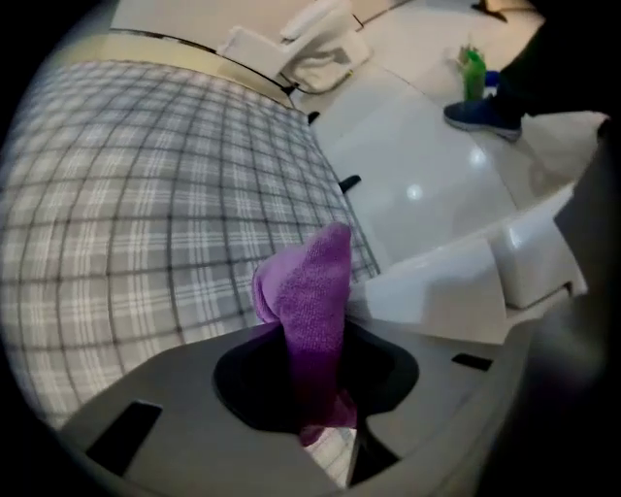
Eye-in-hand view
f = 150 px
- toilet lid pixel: can't see any toilet lid
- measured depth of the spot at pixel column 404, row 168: 0.465 m
